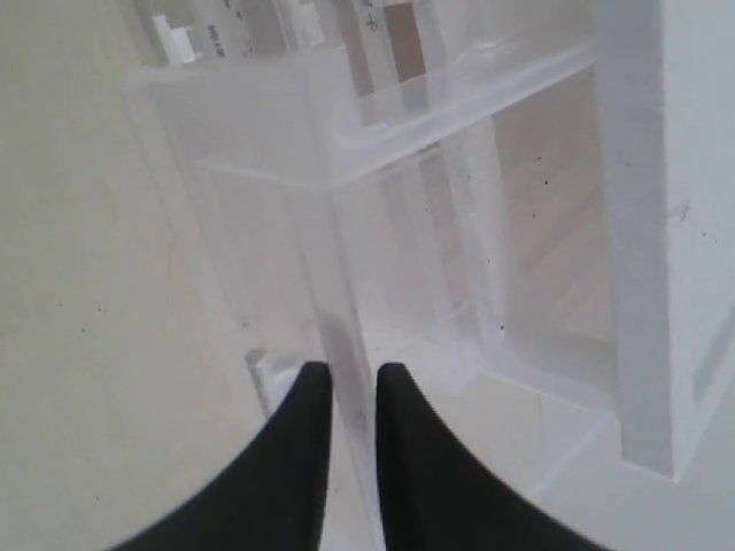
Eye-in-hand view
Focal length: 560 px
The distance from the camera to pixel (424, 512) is 2.7 in.
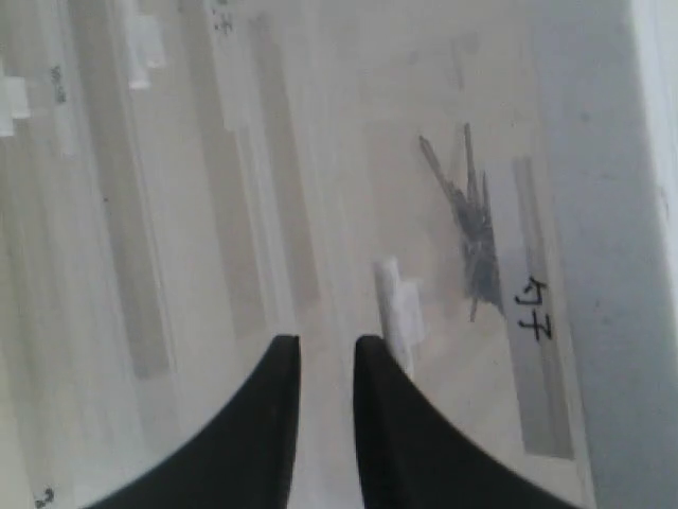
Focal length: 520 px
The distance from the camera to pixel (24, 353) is 9.1 in.
